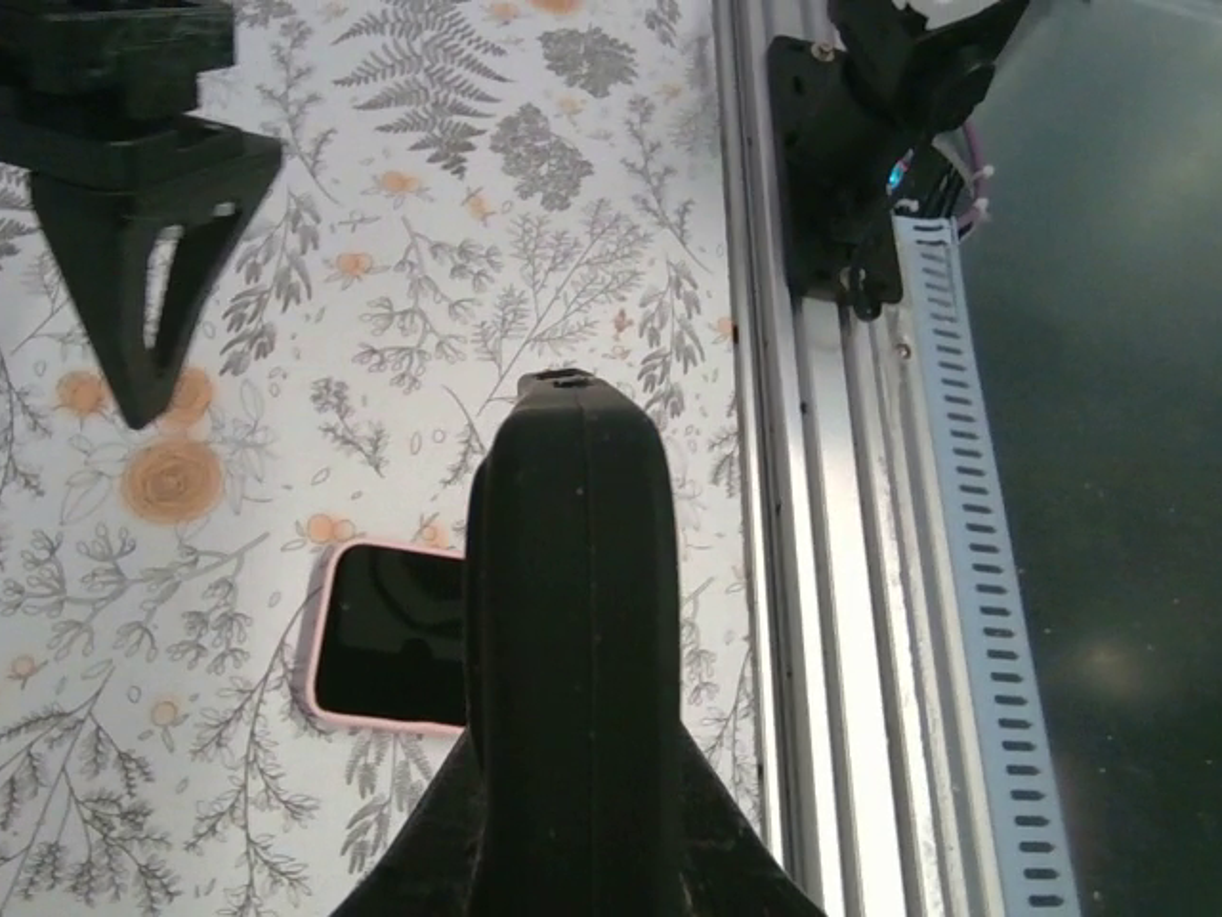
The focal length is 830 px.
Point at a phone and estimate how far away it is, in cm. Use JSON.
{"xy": [390, 625], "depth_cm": 33.9}
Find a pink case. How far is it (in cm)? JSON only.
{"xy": [333, 717], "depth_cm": 32.0}
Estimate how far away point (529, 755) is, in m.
0.064
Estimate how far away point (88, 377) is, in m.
0.358
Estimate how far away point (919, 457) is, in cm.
44.8
